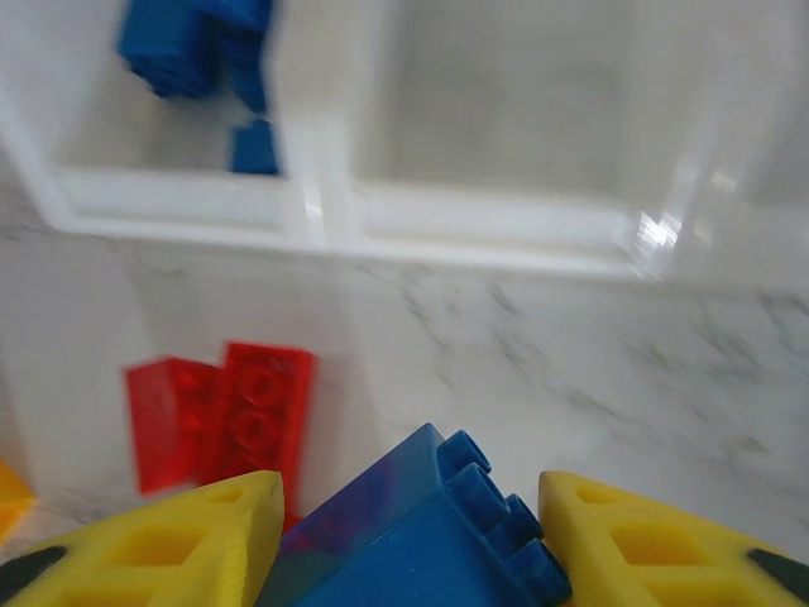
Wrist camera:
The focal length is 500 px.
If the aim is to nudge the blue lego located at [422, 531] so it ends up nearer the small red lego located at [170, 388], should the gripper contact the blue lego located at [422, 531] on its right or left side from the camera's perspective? right
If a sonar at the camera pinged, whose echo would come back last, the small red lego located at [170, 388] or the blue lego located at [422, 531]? the small red lego
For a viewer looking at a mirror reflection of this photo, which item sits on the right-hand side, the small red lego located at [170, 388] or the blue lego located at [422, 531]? the small red lego
